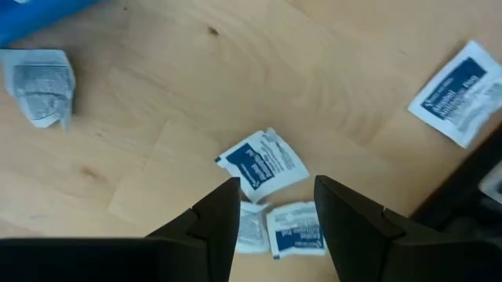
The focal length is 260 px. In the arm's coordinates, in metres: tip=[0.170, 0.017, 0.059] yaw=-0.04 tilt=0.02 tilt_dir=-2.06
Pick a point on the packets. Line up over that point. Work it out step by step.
Packets: pixel (260, 164)
Spot straight below the gripper: (268, 136)
Gap right in the image: about -0.004 m
Gap up in the image: about -0.020 m
Image right, in the arm's axes = (cos(yaw), sin(yaw)) = (cos(-0.04), sin(-0.04)) = (0.999, -0.040)
Image up, in the arm's axes = (-sin(yaw), cos(yaw)) = (0.040, 0.999)
Move = gap right * image right + gap up * image up = -0.004 * (0.999, -0.040) + (-0.020) * (0.040, 0.999) = (-0.005, -0.020) m
New position = tip + move = (0.170, 0.017) + (-0.005, -0.020) = (0.165, -0.003) m
Distance to move = sqrt((-0.005)^2 + (-0.020)^2) = 0.021 m
Lined up to begin with (within 0.02 m)? 0.021 >= 0.02, so no
